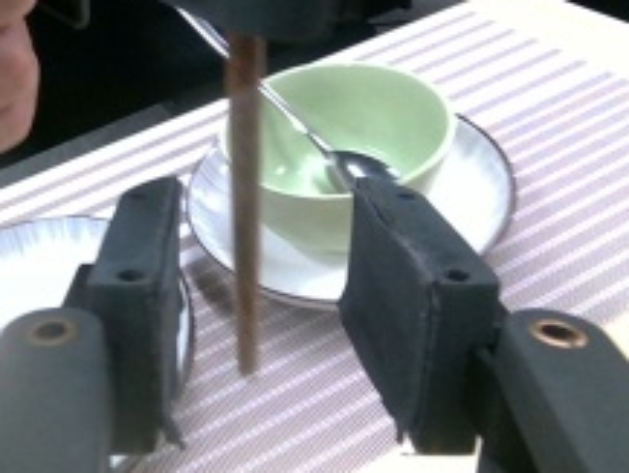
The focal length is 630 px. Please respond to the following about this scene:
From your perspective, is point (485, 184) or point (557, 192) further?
point (557, 192)

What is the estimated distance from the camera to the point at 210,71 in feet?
4.834

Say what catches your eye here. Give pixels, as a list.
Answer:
- chopstick (244, 204)
- metal spoon (366, 166)

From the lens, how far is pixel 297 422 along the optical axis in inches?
11.53

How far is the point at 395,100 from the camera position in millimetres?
373

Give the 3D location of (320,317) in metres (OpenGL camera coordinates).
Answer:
(0.002, -0.041, -0.334)

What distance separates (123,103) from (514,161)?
1132 mm

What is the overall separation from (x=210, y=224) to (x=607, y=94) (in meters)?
0.290

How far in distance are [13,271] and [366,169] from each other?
20.8 centimetres

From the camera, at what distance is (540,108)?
0.453m

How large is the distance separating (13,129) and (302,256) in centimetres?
20.3

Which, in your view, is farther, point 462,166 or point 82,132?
point 82,132

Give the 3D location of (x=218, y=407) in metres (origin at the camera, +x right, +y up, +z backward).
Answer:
(-0.046, -0.080, -0.299)

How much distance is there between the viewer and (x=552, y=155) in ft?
1.366

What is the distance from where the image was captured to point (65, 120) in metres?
1.303

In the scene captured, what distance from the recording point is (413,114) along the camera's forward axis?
366mm

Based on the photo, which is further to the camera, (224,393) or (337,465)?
(224,393)

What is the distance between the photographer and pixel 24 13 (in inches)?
5.59
